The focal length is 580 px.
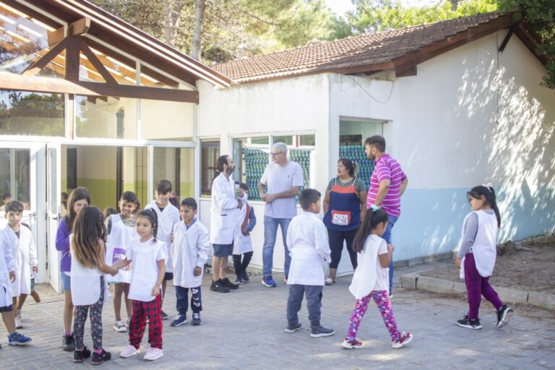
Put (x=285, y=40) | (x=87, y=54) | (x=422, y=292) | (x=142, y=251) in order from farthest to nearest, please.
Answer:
1. (x=285, y=40)
2. (x=87, y=54)
3. (x=422, y=292)
4. (x=142, y=251)

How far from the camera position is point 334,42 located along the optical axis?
599 inches

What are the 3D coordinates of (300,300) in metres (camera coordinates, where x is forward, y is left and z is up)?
(6.11, -0.25, -1.23)

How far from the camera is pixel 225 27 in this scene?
914 inches

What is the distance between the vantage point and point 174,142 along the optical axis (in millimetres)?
11039

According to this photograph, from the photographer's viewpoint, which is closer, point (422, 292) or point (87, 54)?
point (422, 292)

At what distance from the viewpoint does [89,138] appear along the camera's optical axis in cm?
980

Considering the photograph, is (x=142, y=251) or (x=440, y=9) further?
(x=440, y=9)

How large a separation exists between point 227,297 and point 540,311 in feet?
13.1

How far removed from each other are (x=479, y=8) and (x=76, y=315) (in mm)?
22167

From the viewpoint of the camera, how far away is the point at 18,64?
903 centimetres

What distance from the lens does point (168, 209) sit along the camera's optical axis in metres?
6.79

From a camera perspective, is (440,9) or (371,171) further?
(440,9)

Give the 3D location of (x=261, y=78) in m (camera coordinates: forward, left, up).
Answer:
(9.90, 0.28, 1.83)

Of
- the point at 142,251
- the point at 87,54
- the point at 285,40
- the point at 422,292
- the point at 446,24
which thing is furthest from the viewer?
the point at 285,40

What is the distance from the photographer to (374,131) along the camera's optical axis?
389 inches

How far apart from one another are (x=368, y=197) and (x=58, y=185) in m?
4.91

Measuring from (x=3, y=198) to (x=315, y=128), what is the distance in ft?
16.4

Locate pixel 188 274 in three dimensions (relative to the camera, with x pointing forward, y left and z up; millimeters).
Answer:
(6320, 979, -979)

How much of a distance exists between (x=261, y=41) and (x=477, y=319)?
64.3 feet

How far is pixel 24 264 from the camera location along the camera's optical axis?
6562 mm

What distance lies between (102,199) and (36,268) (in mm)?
9251

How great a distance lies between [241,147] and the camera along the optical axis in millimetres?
10602
